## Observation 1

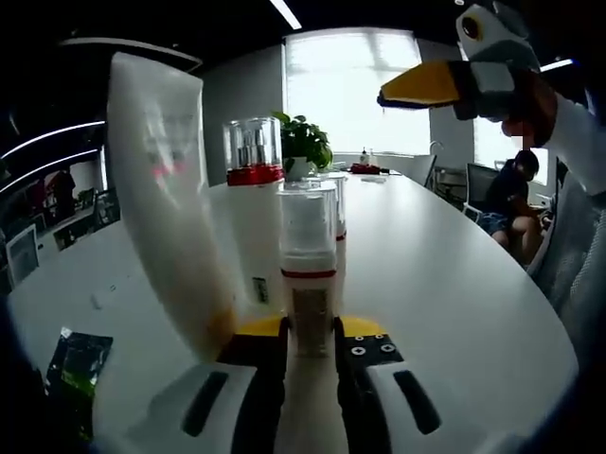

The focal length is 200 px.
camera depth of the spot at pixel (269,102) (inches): 85.7
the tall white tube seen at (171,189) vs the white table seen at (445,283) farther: white table
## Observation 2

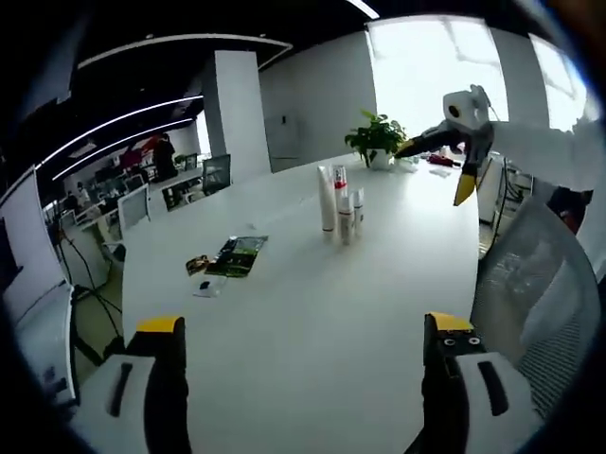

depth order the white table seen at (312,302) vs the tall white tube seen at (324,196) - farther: tall white tube
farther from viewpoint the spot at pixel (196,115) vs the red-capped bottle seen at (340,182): spot at pixel (196,115)
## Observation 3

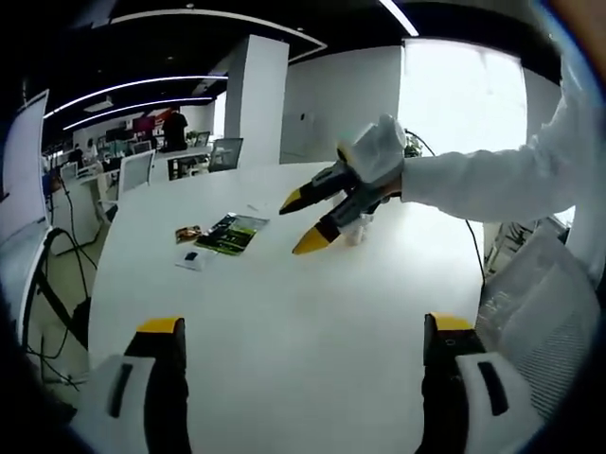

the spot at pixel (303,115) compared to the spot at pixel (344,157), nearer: spot at pixel (344,157)
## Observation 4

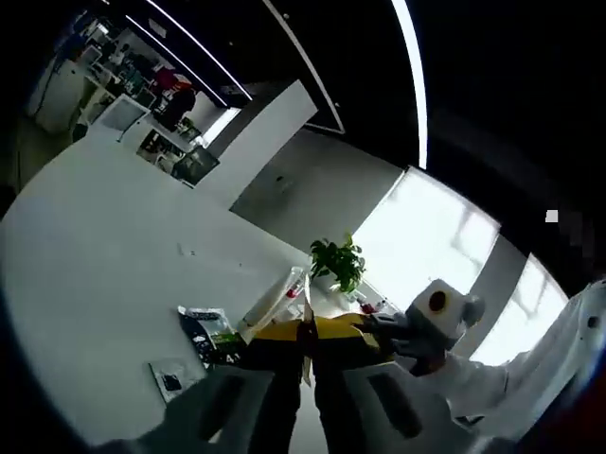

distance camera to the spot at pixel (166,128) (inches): 81.3
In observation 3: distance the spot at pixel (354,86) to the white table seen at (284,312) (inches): 127.7
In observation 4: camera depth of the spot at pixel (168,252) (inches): 15.0
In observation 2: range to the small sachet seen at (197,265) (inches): 17.3
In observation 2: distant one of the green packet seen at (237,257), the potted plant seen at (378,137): potted plant
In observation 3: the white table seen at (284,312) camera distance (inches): 9.9
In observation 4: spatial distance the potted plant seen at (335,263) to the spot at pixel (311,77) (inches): 113.2
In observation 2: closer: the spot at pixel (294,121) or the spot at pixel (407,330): spot at pixel (407,330)
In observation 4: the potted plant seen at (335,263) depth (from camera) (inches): 44.0
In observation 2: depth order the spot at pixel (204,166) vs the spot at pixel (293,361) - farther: spot at pixel (204,166)
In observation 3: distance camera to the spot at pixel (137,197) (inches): 23.7
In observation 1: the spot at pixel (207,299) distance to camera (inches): 3.2
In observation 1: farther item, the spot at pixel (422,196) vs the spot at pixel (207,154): spot at pixel (207,154)
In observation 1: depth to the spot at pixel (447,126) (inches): 68.3
